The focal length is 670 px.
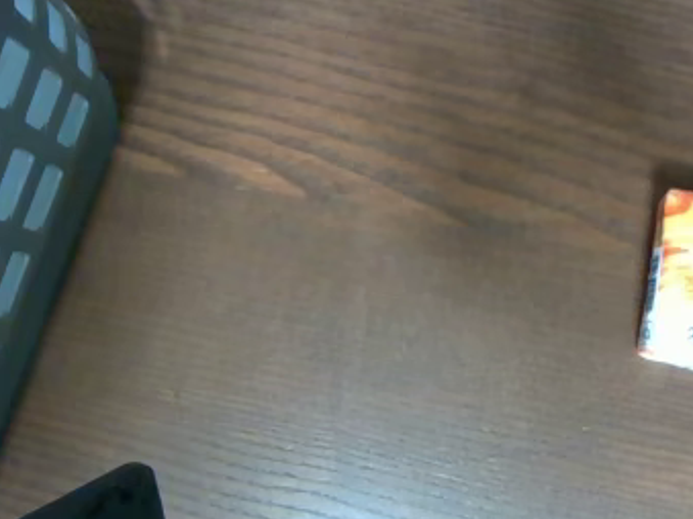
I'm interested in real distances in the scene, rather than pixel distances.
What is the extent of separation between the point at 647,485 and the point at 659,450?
1.7 cm

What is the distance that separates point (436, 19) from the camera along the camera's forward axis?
33.7 centimetres

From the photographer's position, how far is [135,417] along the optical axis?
1.093 ft

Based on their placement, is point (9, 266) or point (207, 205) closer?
point (9, 266)

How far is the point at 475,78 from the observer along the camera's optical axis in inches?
12.91

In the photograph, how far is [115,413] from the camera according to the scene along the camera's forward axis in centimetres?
33.5

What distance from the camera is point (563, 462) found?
29.1cm

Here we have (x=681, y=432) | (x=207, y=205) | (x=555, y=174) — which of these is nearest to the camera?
(x=681, y=432)

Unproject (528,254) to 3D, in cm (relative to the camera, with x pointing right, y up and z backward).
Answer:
(8.7, 0.3, -30.9)

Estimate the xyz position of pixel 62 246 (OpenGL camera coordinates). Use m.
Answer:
(-0.126, 0.006, -0.331)

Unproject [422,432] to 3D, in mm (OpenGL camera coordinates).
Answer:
(36, -80, -306)

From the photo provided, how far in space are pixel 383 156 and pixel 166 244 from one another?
0.114m

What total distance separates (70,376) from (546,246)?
23.5 centimetres

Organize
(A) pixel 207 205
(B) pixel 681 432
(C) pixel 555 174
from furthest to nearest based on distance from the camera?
(A) pixel 207 205 > (C) pixel 555 174 > (B) pixel 681 432

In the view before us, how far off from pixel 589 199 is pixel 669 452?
0.125 meters

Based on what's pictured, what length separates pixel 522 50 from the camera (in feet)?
1.069

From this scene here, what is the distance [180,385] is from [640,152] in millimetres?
248

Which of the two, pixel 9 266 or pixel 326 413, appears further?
pixel 326 413

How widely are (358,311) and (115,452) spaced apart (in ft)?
0.427

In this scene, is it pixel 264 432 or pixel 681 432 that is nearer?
pixel 681 432

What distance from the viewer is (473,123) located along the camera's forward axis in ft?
1.065

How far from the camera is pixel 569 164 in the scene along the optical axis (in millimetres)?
312

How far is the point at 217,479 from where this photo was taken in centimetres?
32.1
